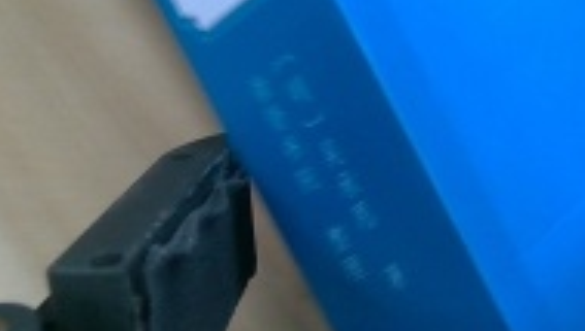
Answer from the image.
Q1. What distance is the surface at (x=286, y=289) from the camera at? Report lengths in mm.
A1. about 133 mm

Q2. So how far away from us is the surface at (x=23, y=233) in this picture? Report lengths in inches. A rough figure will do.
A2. about 5 in

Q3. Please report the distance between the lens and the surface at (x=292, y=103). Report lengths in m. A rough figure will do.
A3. about 0.08 m

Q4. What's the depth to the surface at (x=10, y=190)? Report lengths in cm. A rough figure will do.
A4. about 14 cm

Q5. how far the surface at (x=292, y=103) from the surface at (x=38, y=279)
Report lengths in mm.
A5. about 73 mm

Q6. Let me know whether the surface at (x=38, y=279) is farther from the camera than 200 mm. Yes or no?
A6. no

